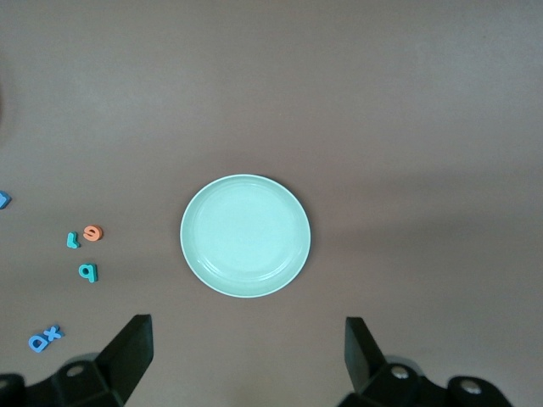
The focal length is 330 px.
Prompt: How far away does the spot at (212, 52) sit from the point where this was shot?
a: 50.4 in
b: 30.2 in
c: 84.1 in
d: 18.1 in
Response: d: 18.1 in

Prompt: How far off is the spot at (524, 279) from whoever took this picture?
a: 82.9 in
b: 41.7 in
c: 21.0 in
d: 164.9 in
Response: c: 21.0 in

Prompt: Please estimate how far the spot at (212, 52) lies from the spot at (308, 131).
a: 6.9 in
b: 10.5 in
Response: a: 6.9 in

Prompt: The spot at (523, 323) — depth?
a: 21.7 in
b: 36.9 in
Response: a: 21.7 in

Prompt: distance from camera to the spot at (308, 131)?
a: 52.5 in
b: 31.6 in
c: 19.1 in
Response: c: 19.1 in

Prompt: What's the distance to the spot at (109, 101) from the camera position?
a: 11.5 in
b: 31.1 in
c: 7.0 in
d: 18.9 in
Response: d: 18.9 in

Prompt: is the spot at (64, 270) closer than 40 in to the camera
a: No
b: Yes
Response: b: Yes

Prompt: Length of the straight line joining the spot at (331, 175) and the spot at (109, 101)?
a: 28.7 in
b: 13.7 in
Response: b: 13.7 in

